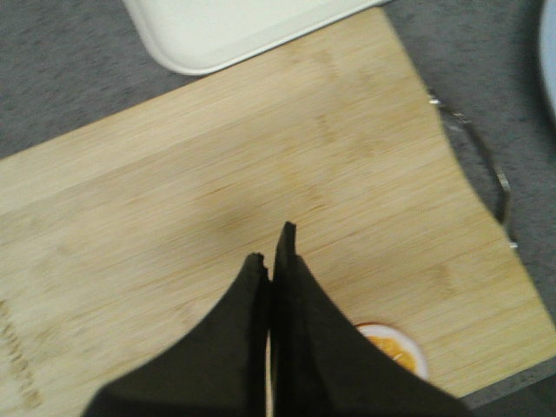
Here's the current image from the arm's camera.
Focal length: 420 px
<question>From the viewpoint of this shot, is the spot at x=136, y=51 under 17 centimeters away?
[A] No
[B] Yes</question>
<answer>A</answer>
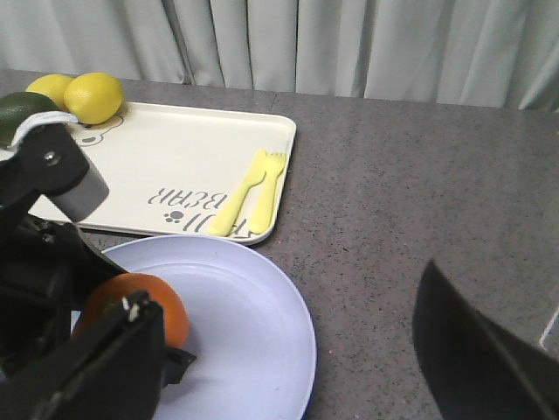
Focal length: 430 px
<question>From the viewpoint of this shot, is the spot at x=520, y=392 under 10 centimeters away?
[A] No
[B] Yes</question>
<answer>B</answer>
